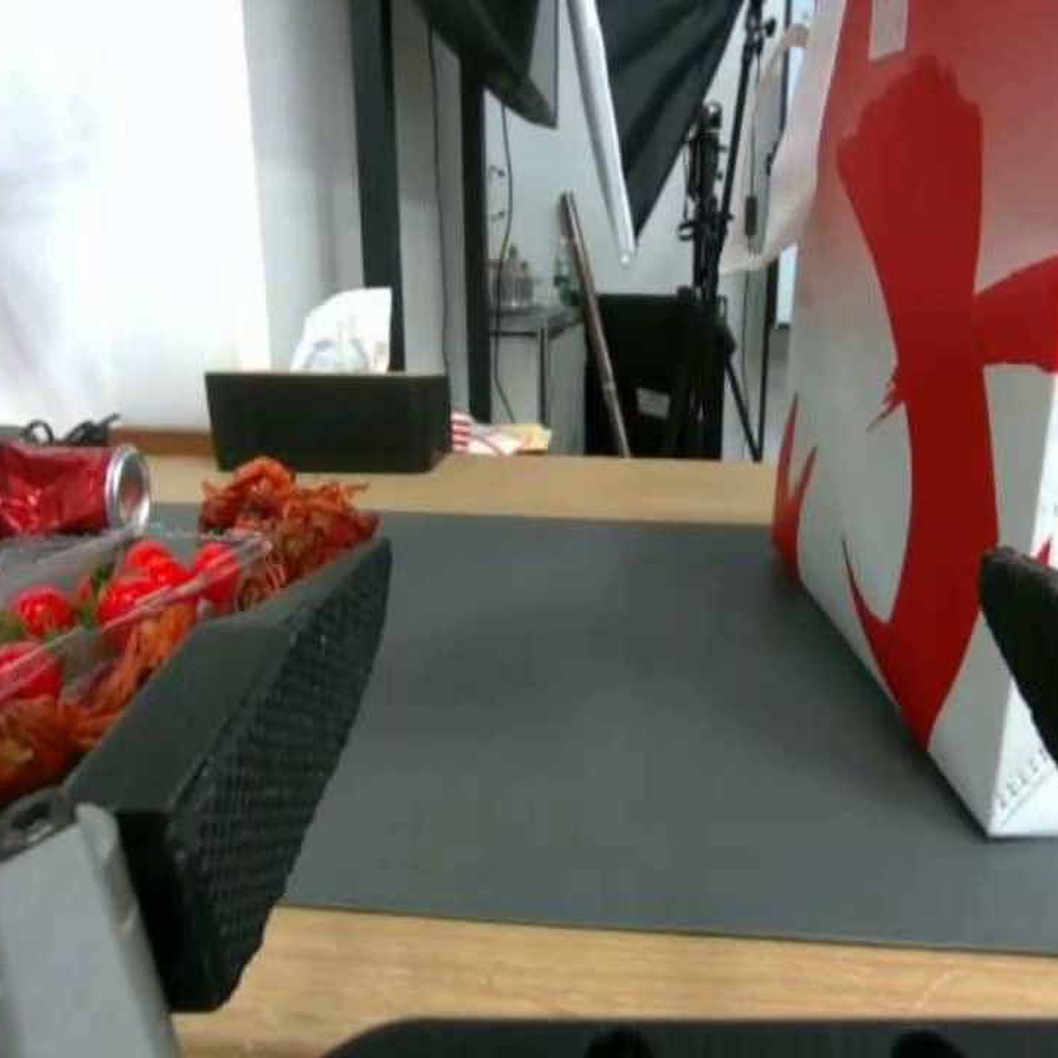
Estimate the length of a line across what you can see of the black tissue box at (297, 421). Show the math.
Real size ≈ 24.5 cm
Opposite edges: (211, 420), (451, 425)
Apparent size = sqrt((451 - 211)^2 + (425 - 420)^2) = 240 px
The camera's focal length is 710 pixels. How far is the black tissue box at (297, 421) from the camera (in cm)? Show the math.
Distance = focal length * real size / apparent size = 710 * 24.5 / 240 = 72.5 cm
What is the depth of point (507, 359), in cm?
190.0
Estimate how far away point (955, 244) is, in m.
0.267
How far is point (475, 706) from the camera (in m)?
0.347
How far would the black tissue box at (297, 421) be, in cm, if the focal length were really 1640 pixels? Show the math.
Distance = focal length * real size / apparent size = 1640 * 24.5 / 240 = 167.4 cm
